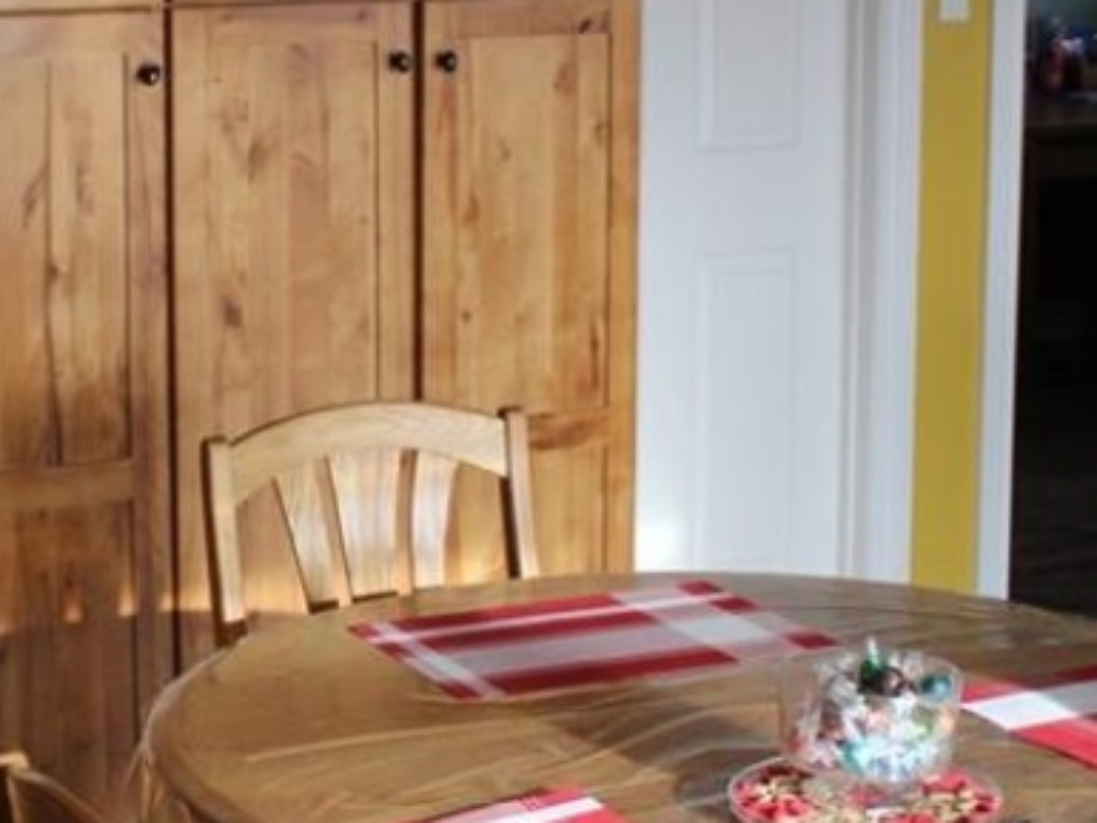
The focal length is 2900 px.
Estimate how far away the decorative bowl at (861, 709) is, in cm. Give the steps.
Opposite edges: (781, 721), (957, 721)
Physical size: about 13.8 cm
Size in pixels = 957 - 781 = 176 px
Distance from the camera = focal length * physical size / size in pixels = 2900 * 13.8 / 176 = 227.4 cm
